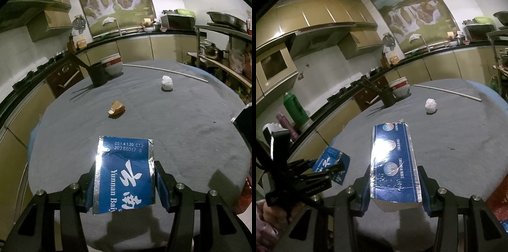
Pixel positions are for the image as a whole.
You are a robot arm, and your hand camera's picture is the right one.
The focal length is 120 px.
From this vantage point, how far off is the surface at [383, 207]? Roughly is fine. Spell it out. Ninety-one millimetres.
In this picture, how far from the camera is the surface at [442, 205]? Roughly is fine. Spell it out. Fifty-eight millimetres.
The surface at [461, 135] vs the long blue foil box at [393, 163]: is the first one nearer the camera? True or false? False.
How far is the surface at [454, 159] from me, looking through this camera? Roughly is fine. Spell it out. Two hundred twelve millimetres.
